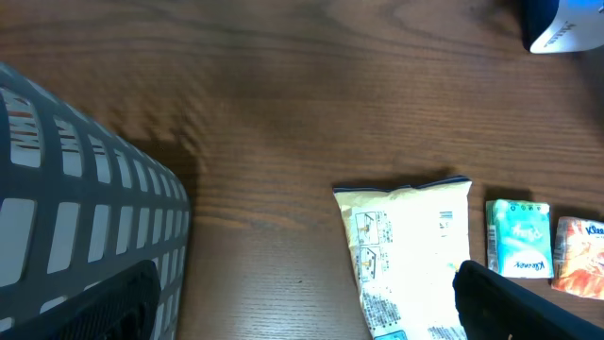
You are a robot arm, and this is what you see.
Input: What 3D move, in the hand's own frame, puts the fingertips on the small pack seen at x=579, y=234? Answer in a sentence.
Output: In the end effector's own frame, reaching the small pack seen at x=579, y=234 takes a move of 26.8 cm right, 11.3 cm down and 16.7 cm forward.
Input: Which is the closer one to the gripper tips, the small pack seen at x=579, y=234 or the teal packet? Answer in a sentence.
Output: The jaws are nearer to one of the small pack seen at x=579, y=234 and the teal packet, namely the teal packet.
